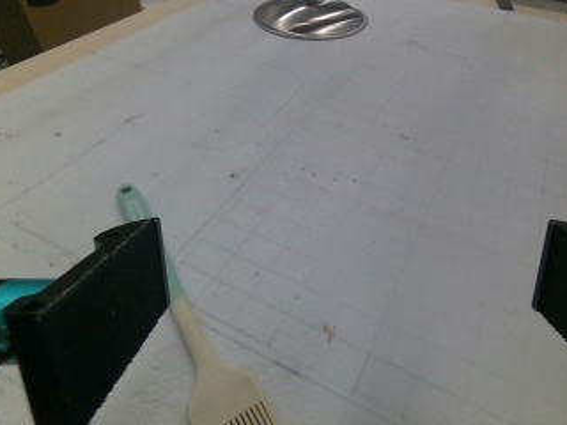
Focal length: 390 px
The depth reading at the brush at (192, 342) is 0.195 metres.
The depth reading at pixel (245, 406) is 0.175 metres.
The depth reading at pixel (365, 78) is 0.387 metres.
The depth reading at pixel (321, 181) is 0.279 metres.
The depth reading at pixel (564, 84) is 0.381 metres.
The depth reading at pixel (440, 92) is 0.367 metres.
